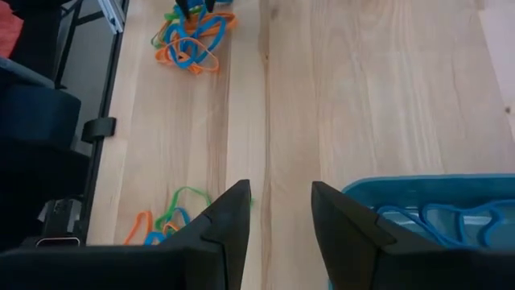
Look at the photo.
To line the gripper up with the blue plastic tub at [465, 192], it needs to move 121 mm right.
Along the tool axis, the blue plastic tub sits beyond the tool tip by 47 mm.
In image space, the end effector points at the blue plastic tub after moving down.
